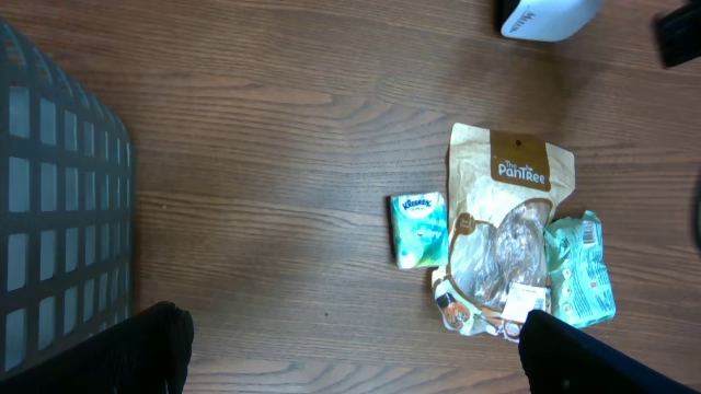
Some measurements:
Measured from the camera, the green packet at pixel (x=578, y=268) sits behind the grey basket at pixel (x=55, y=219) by 8.0 inches.
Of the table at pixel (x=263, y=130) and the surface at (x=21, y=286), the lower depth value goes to the surface at (x=21, y=286).
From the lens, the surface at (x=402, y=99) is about 15.5 inches away.
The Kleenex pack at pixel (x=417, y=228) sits 14.2 inches from the camera.
